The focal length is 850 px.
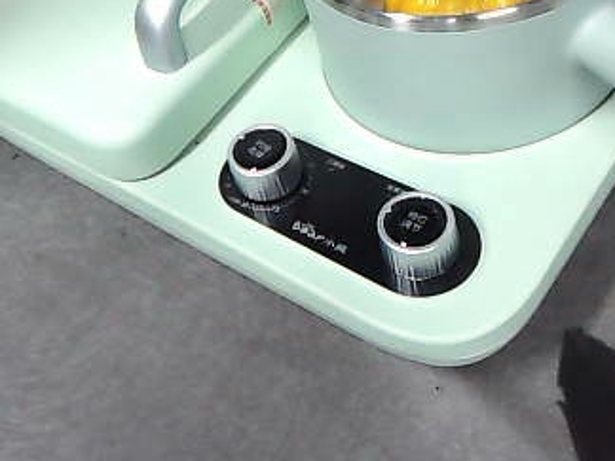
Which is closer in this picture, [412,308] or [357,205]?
[412,308]

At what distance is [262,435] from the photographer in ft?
1.32

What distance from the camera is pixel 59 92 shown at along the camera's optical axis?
1.429 feet

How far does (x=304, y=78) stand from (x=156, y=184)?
9.8 cm

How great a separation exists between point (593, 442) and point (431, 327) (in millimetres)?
242

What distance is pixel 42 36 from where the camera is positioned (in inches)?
18.24

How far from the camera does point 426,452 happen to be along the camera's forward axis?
385mm

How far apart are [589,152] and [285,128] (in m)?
0.14

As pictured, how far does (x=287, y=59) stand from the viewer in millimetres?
463

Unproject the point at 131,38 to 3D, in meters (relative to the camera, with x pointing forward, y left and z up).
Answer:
(0.446, 0.094, 0.102)

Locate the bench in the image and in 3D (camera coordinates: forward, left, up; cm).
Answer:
(111, 368), at (43.7, 10.0, -7.0)

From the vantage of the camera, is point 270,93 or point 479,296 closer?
point 479,296

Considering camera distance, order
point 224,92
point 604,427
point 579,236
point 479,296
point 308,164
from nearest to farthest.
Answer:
point 604,427 → point 479,296 → point 579,236 → point 308,164 → point 224,92

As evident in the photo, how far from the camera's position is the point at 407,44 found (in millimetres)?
352

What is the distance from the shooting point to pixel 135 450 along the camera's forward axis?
411 millimetres

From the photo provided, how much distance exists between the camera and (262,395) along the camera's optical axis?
1.357 feet

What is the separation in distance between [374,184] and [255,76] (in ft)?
0.35

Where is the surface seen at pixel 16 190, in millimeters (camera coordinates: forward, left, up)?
(522, 181, 24)
